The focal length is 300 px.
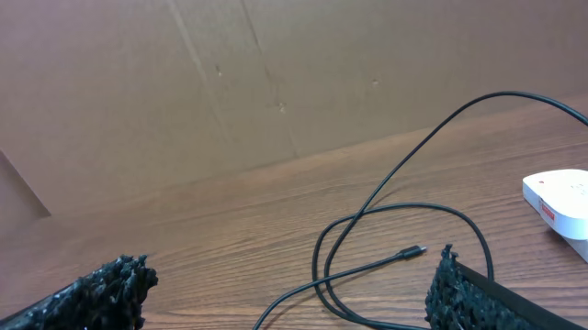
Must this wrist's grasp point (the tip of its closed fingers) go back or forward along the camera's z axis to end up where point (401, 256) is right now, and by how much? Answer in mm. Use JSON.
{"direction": "forward", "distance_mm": 227}

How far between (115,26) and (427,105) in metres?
0.652

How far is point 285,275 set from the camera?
36.0cm

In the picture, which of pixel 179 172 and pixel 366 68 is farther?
pixel 179 172

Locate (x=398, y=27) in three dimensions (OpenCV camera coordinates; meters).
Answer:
(0.186, -0.237, 0.516)

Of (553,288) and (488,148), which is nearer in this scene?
(553,288)

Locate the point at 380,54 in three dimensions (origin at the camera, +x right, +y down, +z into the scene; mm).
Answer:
(163, -199, 541)

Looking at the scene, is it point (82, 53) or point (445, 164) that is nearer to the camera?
point (445, 164)

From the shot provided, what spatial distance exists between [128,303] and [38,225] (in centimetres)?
107.4

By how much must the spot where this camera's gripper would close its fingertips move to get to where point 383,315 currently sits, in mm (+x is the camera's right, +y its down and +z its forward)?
(85, 106, 179)

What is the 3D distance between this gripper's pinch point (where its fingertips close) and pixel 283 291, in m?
0.269

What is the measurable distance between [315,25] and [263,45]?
0.107 meters

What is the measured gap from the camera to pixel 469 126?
527mm

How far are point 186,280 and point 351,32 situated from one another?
19.27 inches

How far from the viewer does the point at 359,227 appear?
390 mm

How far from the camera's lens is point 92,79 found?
2.236 feet

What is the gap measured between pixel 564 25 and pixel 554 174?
31.6 centimetres

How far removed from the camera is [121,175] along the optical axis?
0.790m

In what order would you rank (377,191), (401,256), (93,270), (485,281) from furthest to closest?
(93,270), (377,191), (401,256), (485,281)

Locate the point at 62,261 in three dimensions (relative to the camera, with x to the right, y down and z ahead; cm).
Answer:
(-46.5, 20.0, 60.2)

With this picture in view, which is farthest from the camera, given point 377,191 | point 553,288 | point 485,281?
point 377,191

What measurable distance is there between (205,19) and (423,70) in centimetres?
42.2

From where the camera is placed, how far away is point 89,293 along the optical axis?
70 mm

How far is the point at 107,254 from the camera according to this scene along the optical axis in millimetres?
568

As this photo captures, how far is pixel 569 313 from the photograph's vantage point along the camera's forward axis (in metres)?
0.225

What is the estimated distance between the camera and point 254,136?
2.176 ft

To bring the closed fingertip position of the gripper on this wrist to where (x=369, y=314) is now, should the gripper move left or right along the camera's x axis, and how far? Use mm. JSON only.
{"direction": "right", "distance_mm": 74}
